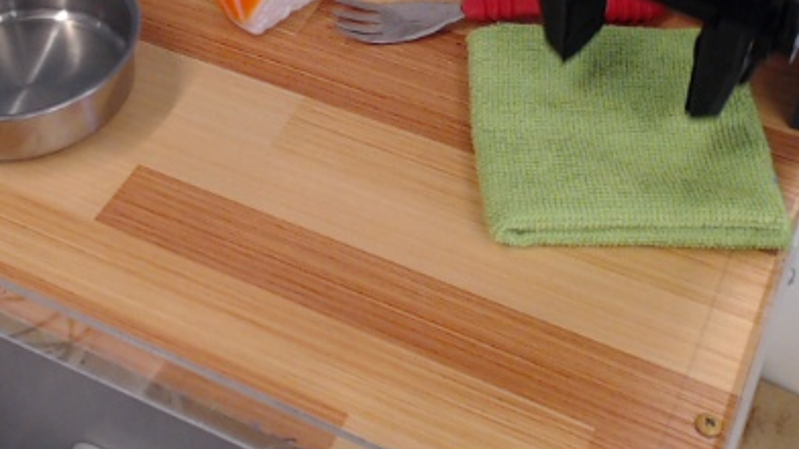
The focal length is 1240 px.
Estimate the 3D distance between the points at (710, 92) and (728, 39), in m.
0.03
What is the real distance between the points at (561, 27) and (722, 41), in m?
0.07
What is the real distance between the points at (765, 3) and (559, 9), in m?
0.07
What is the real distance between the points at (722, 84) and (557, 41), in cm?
6.7
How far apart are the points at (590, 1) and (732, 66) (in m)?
0.07
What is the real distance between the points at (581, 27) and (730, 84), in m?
0.07
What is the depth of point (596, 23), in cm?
47.0
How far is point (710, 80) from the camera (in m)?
0.42
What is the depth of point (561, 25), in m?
0.45
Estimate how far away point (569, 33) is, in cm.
45.4
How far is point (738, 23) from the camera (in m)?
0.40
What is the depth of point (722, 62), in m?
0.41
